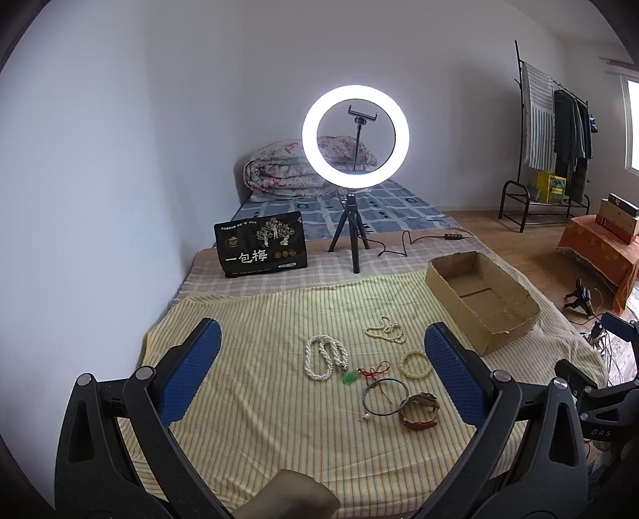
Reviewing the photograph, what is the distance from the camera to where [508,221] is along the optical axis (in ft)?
5.559

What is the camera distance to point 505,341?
1.083 ft

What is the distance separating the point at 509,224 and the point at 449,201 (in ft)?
1.985

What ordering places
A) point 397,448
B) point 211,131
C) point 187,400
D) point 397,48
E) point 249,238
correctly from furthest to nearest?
point 397,48 → point 211,131 → point 249,238 → point 397,448 → point 187,400

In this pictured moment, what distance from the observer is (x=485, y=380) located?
6.1cm

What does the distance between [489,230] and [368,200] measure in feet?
3.644

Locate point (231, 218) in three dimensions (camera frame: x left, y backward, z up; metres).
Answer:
(0.437, -1.145, 0.166)

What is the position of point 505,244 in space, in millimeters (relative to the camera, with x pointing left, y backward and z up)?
(-1289, -1363, 55)

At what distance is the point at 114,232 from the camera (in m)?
0.341

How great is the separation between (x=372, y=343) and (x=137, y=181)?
22.87 inches

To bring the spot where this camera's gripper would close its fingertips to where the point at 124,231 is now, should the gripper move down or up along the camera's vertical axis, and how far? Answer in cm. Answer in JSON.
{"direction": "up", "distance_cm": 7.5}

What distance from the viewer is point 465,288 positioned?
0.505 metres

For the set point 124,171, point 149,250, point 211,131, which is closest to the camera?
point 124,171

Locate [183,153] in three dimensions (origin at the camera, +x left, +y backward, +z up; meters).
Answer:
(0.420, -0.630, 0.304)

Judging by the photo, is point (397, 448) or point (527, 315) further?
point (527, 315)

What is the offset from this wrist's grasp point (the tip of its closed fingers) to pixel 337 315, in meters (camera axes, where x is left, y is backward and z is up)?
(-0.034, -0.353, -0.094)

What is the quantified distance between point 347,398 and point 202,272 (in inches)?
20.82

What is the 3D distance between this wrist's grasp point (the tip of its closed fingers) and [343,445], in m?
0.253

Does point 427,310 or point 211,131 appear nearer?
point 427,310

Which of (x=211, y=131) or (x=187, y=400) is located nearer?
(x=187, y=400)

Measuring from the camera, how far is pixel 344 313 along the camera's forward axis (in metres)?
0.489

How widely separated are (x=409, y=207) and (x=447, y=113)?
1145mm

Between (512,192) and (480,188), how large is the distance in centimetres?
33.8

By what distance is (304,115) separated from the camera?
1.539m

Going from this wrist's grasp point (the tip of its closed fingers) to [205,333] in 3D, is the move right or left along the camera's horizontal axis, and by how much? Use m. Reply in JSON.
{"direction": "left", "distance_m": 0.049}

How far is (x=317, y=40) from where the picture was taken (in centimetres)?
126.6

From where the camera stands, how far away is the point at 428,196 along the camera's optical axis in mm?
1898
